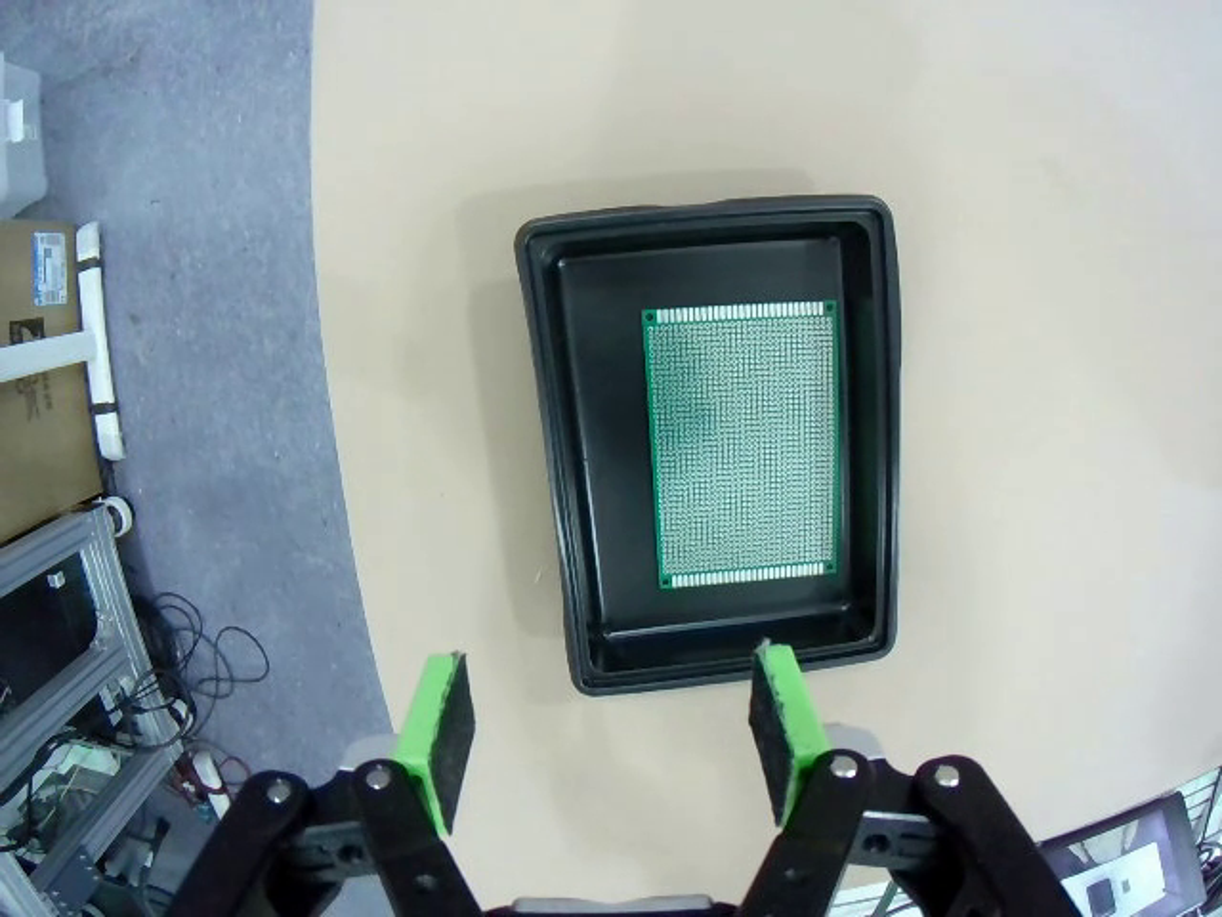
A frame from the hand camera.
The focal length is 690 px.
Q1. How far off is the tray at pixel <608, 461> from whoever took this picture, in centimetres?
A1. The camera is 28.2 centimetres from the tray at pixel <608, 461>.

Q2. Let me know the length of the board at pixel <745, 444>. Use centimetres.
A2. Roughly 11.9 centimetres.

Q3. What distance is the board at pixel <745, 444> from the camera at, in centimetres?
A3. It's roughly 28.1 centimetres from the lens.

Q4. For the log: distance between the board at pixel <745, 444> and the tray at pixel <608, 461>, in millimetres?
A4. Around 57 millimetres, point to point.

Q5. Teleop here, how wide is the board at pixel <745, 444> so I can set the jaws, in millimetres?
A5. Something like 79 millimetres.

